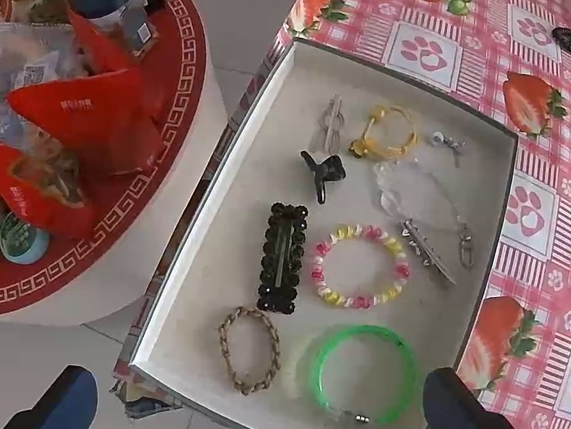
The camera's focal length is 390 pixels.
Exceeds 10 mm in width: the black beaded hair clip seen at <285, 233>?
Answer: yes
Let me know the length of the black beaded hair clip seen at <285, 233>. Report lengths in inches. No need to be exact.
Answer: 3 in
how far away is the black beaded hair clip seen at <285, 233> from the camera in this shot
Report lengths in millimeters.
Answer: 283 mm
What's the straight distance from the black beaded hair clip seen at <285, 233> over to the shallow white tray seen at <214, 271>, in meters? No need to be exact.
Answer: 0.06 m
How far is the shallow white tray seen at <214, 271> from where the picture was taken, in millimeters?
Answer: 290 mm
